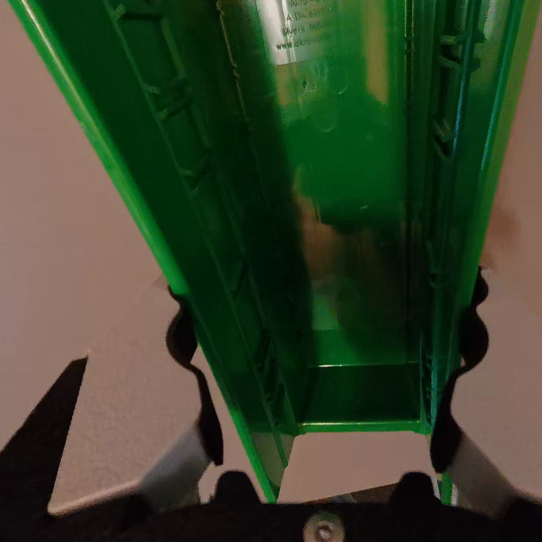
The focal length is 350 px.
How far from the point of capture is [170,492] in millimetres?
65

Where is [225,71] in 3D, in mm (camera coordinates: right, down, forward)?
(-16, -79, 151)

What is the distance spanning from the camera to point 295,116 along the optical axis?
160 millimetres

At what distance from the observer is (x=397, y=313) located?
19.7 centimetres

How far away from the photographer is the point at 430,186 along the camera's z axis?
0.404 feet

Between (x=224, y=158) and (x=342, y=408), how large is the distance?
16.1 cm

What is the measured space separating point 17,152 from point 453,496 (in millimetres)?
285

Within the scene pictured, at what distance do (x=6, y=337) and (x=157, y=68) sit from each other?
28.8cm

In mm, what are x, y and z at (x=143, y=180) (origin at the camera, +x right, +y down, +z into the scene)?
(-32, -23, 101)

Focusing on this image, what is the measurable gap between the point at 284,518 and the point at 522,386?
59 mm

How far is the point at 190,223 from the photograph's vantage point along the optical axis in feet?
0.389

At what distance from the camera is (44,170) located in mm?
220

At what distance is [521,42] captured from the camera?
65 millimetres

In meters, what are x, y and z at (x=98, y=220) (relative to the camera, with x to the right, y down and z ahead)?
(-0.099, -0.029, 0.232)

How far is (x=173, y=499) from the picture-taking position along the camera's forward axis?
0.219ft

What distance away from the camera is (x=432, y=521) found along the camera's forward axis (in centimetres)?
4.5
